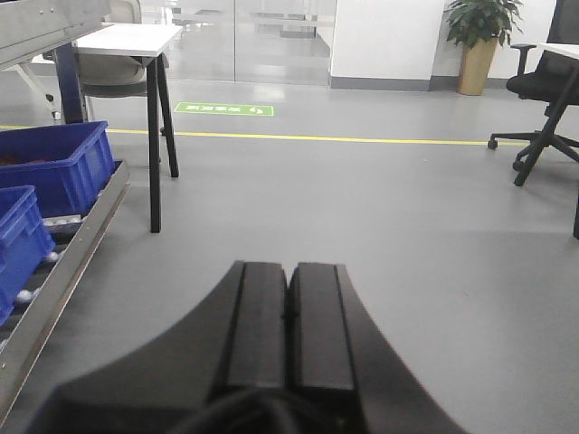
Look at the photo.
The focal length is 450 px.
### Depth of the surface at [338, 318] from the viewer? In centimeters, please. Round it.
Somewhere near 10 cm.

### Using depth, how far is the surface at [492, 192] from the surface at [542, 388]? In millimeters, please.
The distance is about 1310 mm.

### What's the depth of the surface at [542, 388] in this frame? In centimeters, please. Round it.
124 cm or so.

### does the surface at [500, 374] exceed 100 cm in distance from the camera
yep

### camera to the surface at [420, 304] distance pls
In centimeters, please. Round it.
153 cm.

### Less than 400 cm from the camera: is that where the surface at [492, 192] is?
yep

